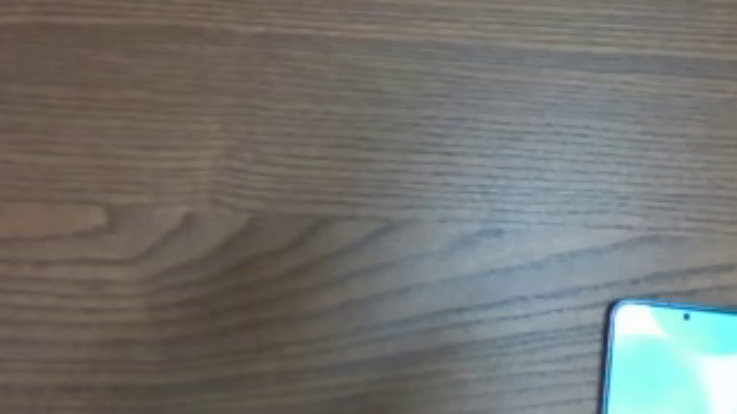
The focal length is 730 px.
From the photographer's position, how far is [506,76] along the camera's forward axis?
1.180ft

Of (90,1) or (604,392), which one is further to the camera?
(90,1)

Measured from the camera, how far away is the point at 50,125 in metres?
0.365

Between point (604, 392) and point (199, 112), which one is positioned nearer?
point (604, 392)

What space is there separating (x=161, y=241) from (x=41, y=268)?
0.055m

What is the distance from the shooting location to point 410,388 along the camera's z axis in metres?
0.342

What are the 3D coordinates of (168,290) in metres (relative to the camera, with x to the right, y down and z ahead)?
(-0.092, 0.039, 0.353)

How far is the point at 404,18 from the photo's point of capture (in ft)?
1.198

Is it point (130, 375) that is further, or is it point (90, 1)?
point (90, 1)

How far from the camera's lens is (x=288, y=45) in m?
0.366

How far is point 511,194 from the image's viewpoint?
0.352 metres

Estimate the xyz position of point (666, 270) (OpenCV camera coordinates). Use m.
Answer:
(0.149, 0.031, 0.344)

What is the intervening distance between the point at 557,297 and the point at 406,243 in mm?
79

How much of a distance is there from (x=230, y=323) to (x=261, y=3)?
15.6cm

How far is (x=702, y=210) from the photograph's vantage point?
34.7 cm

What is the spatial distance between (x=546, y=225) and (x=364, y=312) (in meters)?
0.098

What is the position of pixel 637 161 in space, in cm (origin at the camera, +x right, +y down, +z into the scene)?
(13.6, -2.3, 35.2)

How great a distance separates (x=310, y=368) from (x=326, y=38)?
160 mm

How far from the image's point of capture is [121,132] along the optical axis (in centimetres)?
36.4

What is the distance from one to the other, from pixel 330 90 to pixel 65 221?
0.137 metres

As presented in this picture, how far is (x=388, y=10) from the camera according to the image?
0.366 metres
